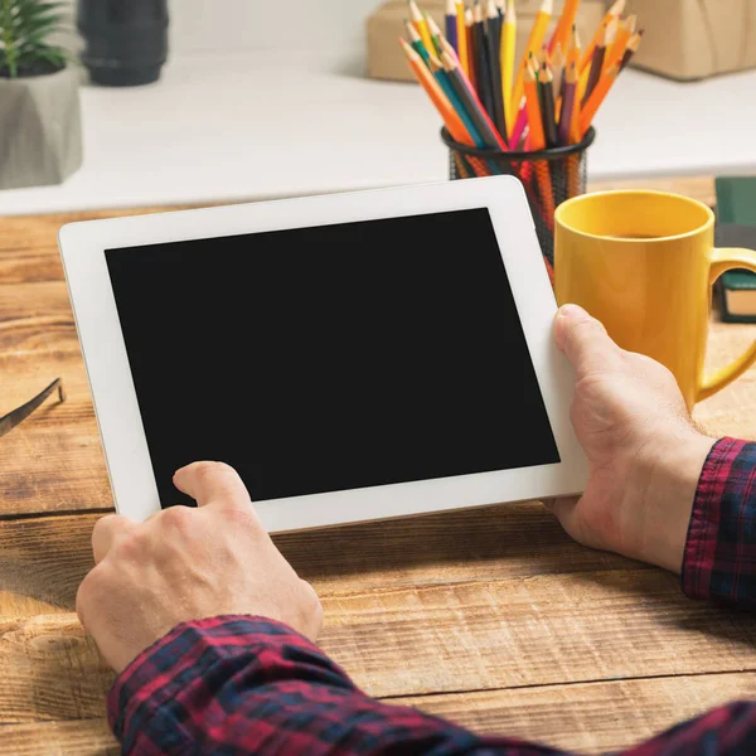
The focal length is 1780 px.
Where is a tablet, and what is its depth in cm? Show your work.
Pixel: (328, 350)
Edge pixels: (78, 332), (570, 369)
Apparent span = √((570 − 78)² + (369 − 332)²) = 493 px
True span ≈ 25.2 cm
Distance = focal length × true span ÷ apparent span = 1780 × 25.2 ÷ 493 = 91.0 cm
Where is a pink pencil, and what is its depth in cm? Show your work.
Pixel: (473, 92)
Edge pixels: (442, 38), (507, 151)
Apparent span = √((507 − 442)² + (151 − 38)²) = 130 px
True span ≈ 7.7 cm
Distance = focal length × true span ÷ apparent span = 1780 × 7.7 ÷ 130 = 105.4 cm
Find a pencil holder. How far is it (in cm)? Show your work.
Pixel: (533, 175)
Edge pixels: (441, 137), (584, 193)
Apparent span = √((584 − 441)² + (193 − 137)²) = 154 px
True span ≈ 9.2 cm
Distance = focal length × true span ÷ apparent span = 1780 × 9.2 ÷ 154 = 106.3 cm
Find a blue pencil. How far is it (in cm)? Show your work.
Pixel: (455, 101)
Edge pixels: (431, 56), (481, 146)
Apparent span = √((481 − 431)² + (146 − 56)²) = 103 px
True span ≈ 6.2 cm
Distance = focal length × true span ÷ apparent span = 1780 × 6.2 ÷ 103 = 107.1 cm
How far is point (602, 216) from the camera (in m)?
1.006
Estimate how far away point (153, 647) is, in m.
0.794
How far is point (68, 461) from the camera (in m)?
0.977
